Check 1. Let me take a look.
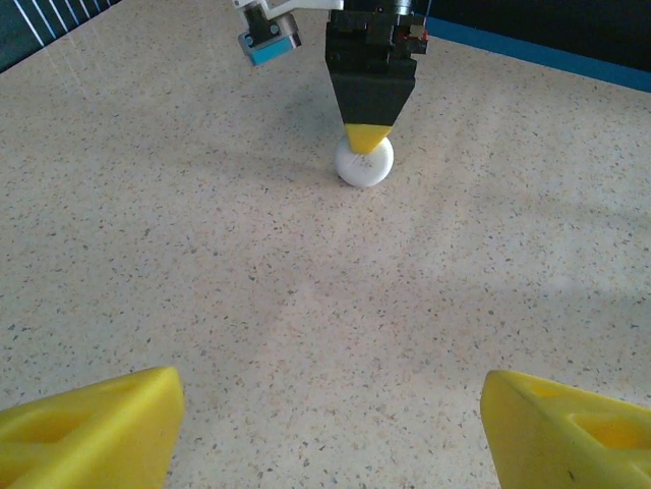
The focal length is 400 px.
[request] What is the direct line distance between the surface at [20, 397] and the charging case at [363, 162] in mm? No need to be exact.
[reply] Roughly 289 mm.
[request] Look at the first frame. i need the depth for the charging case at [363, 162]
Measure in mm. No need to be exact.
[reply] Roughly 332 mm.
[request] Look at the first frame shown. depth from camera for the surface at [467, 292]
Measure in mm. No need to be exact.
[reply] Roughly 291 mm.
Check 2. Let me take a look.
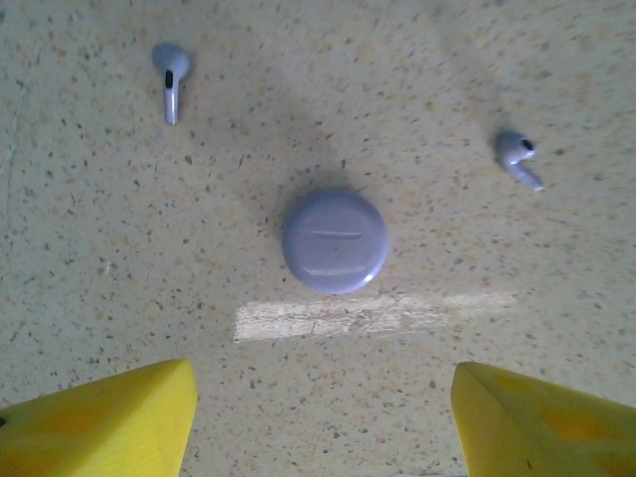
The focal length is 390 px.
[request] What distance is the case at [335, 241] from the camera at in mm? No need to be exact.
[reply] Roughly 172 mm.
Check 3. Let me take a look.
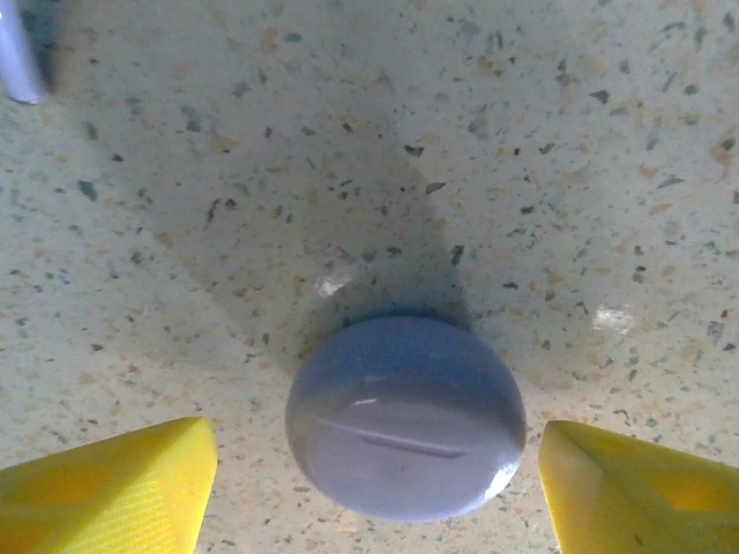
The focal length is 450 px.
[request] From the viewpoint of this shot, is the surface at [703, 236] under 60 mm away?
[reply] No.
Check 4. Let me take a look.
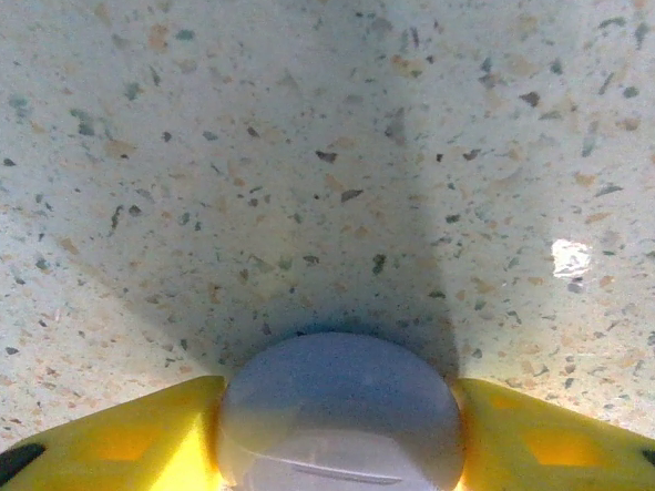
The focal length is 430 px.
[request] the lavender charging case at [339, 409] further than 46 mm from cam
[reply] Yes.
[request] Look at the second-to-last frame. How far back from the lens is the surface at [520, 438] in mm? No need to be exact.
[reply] Roughly 87 mm.
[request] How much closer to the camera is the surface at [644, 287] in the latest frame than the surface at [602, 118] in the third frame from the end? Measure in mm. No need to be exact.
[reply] 105 mm.
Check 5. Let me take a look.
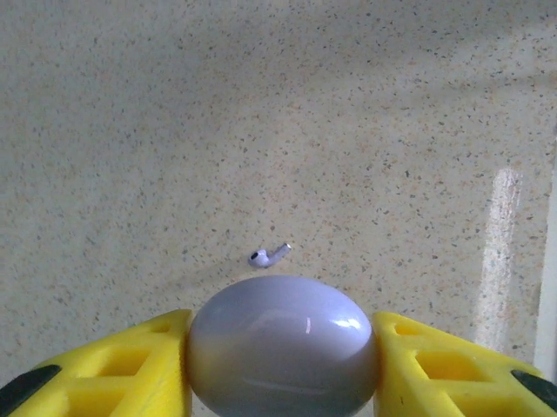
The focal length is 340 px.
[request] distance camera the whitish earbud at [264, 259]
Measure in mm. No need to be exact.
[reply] Roughly 252 mm.
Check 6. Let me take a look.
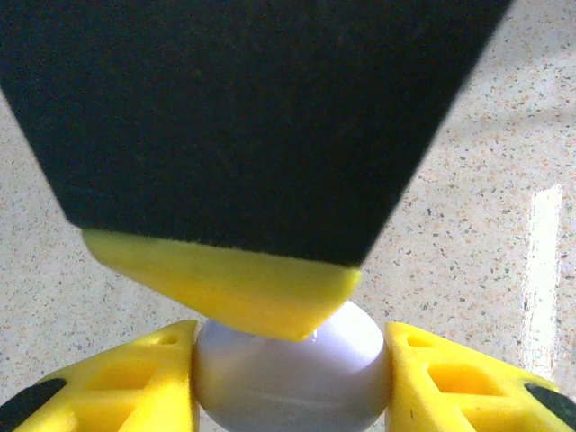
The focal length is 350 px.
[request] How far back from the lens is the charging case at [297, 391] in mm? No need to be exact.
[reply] Roughly 70 mm.
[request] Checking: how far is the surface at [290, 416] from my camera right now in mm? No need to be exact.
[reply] Roughly 71 mm.
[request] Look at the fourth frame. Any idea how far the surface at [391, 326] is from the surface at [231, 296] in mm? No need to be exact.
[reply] Roughly 32 mm.
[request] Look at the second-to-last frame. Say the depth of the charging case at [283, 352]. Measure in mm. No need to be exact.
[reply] Roughly 69 mm.
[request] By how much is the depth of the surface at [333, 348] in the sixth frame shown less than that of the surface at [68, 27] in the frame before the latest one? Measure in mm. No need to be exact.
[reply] 283 mm.
